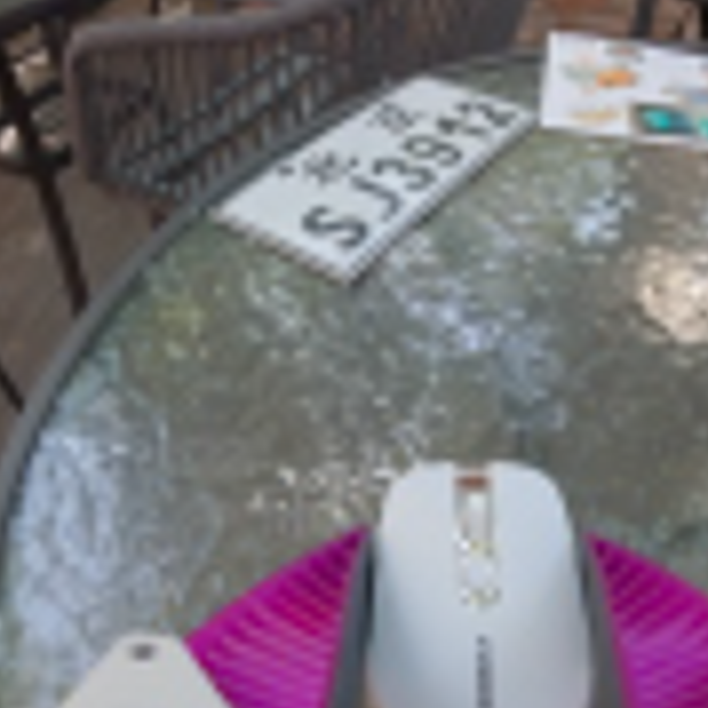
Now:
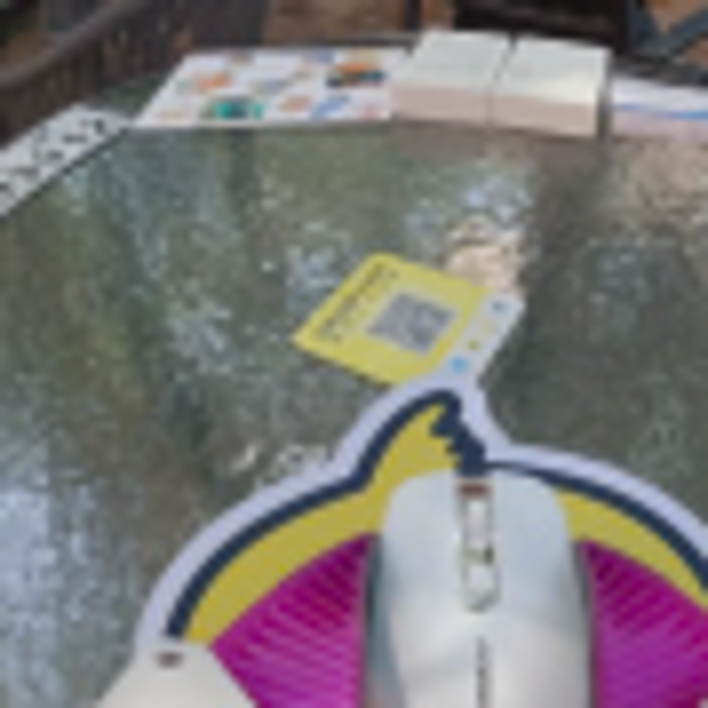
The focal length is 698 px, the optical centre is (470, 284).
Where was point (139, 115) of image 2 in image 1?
[535, 107]
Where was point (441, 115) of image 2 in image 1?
out of view
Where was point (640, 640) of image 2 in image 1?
on the gripper
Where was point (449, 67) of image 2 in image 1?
out of view
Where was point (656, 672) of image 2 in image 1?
on the gripper
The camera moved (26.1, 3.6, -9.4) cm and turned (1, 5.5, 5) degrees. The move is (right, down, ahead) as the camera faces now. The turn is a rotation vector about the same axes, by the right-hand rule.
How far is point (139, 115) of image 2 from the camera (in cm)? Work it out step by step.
In image 1: (535, 107)
Lens distortion: too large to triangulate
Depth by eye ≈ 51.3 cm
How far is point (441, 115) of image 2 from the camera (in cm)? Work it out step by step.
In image 1: out of view, so can't triangulate
Depth by eye ≈ 50.3 cm
